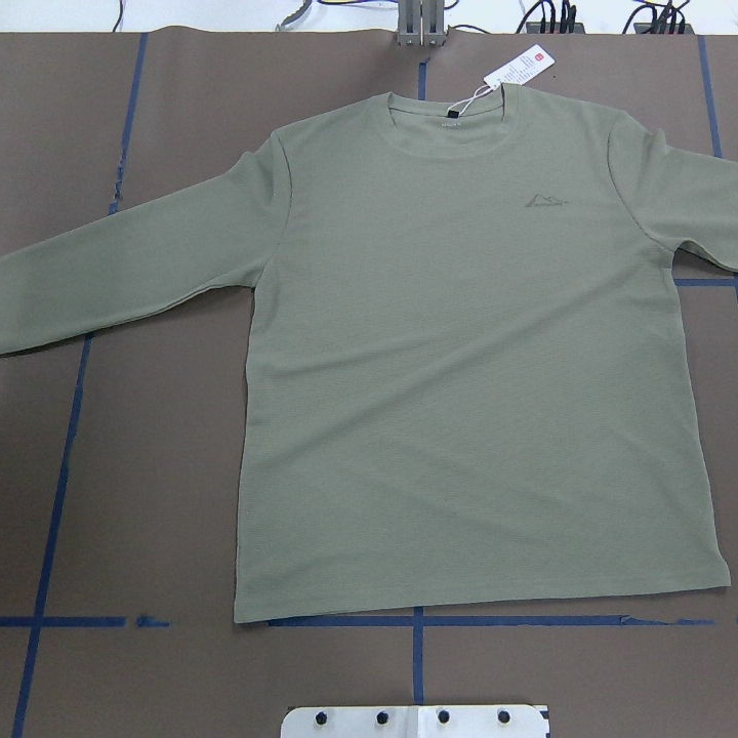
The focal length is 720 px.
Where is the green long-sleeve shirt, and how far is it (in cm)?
(468, 386), 85.4 cm
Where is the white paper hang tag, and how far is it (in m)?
(531, 64), 1.024 m
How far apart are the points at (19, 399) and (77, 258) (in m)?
0.188
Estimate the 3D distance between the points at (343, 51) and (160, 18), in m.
0.386
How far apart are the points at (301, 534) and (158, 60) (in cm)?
70.6
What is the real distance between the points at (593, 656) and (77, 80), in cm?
100.7
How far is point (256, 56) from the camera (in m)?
1.026
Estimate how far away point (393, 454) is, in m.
0.820
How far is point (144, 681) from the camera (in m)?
0.734
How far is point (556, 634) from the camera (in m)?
0.758
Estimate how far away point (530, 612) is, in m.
0.761
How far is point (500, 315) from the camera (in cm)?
88.4
